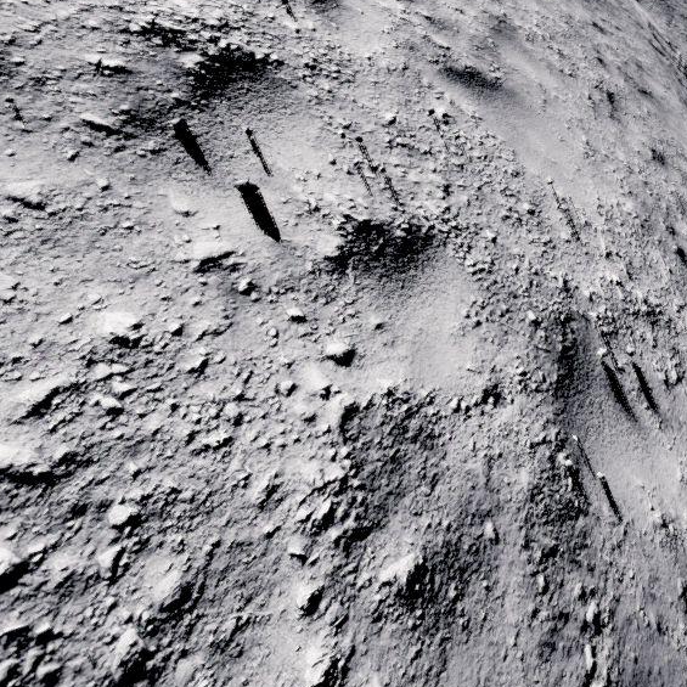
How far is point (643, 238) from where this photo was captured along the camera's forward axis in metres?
3.52

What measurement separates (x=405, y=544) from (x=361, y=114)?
2.04m

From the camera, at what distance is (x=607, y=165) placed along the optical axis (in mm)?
3970

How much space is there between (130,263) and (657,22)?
1381 inches

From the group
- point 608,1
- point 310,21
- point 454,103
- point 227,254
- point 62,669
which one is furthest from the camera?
point 608,1

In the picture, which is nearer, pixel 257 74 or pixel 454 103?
pixel 257 74

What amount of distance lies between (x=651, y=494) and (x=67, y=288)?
8.21ft

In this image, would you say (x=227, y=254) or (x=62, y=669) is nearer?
(x=62, y=669)

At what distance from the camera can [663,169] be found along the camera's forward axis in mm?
5093

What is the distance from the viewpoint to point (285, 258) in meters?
1.41

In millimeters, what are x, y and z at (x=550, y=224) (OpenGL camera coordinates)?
(1420, 820, -2621)

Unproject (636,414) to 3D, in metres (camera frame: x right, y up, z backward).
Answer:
(1.60, -0.38, -2.11)

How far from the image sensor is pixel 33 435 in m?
0.87

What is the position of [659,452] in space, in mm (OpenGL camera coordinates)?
(1684, -580, -2057)

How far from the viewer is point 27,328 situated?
0.95 metres

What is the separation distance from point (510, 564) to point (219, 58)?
2.32 m

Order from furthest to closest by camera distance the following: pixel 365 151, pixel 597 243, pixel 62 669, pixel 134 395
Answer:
pixel 597 243 > pixel 365 151 > pixel 134 395 > pixel 62 669

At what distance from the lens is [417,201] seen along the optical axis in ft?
6.45

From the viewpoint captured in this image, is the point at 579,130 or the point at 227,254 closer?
the point at 227,254

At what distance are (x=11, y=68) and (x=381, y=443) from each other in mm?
1661

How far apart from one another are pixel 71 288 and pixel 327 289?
774 millimetres

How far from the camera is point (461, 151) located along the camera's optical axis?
2445 mm

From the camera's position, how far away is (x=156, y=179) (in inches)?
50.9
